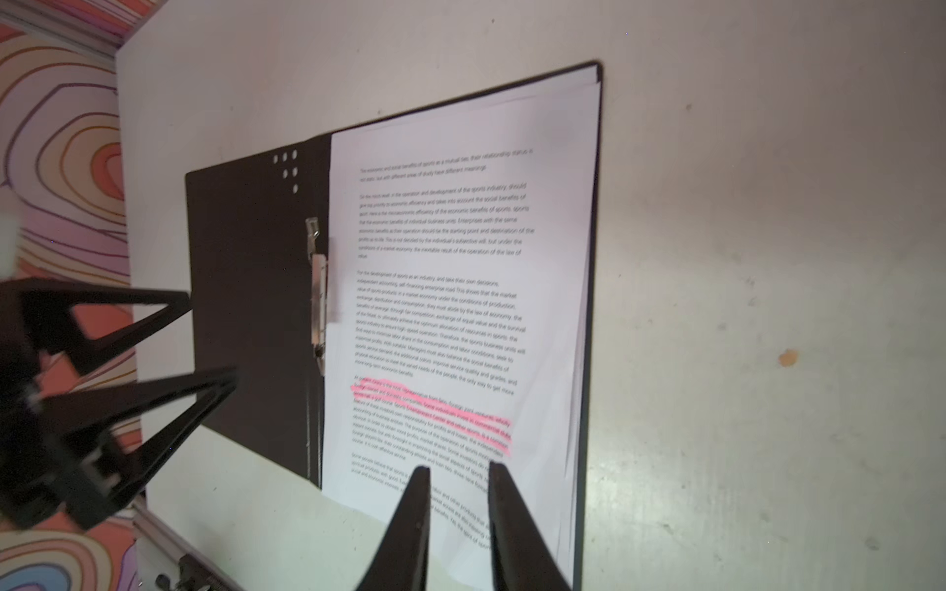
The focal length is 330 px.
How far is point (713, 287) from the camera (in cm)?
16.1
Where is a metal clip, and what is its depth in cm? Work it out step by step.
Location: (320, 261)
Endpoints: (315, 218), (323, 376)
Size in the image = √((323 − 315)² + (376 − 218)²) = 158 px
Physical size ≈ 13.6 cm
Distance from the camera = focal length × physical size / size in the image = 330 × 13.6 / 158 = 28.4 cm
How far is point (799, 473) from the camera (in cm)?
14.9
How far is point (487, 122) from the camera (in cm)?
21.5
